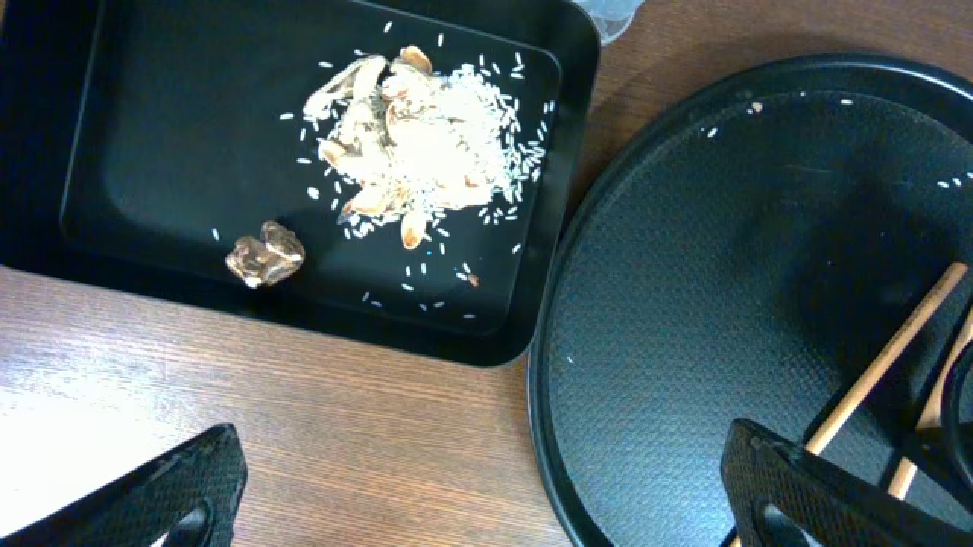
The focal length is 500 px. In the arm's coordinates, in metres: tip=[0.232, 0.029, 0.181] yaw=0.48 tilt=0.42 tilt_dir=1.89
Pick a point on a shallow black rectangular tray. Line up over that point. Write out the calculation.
Shallow black rectangular tray: at (149, 85)
Going straight down, the gripper lands at: (461, 321)
Offset right in the picture ≈ -0.167 m
Offset up in the picture ≈ 0.127 m
Picture right, in the arm's axes = (cos(yaw), sin(yaw)) = (cos(0.48), sin(0.48)) = (0.887, 0.462)
Picture up, in the arm's axes = (-sin(yaw), cos(yaw)) = (-0.462, 0.887)
Move = offset right × picture right + offset up × picture up = -0.167 × (0.887, 0.462) + 0.127 × (-0.462, 0.887) = (-0.207, 0.035) m
New position = tip + move = (0.232, 0.029) + (-0.207, 0.035) = (0.025, 0.064) m
Distance to move = √((-0.207)² + 0.035²) = 0.210 m
Lined up already (within 0.02 m)? 0.210 ≥ 0.02, so no
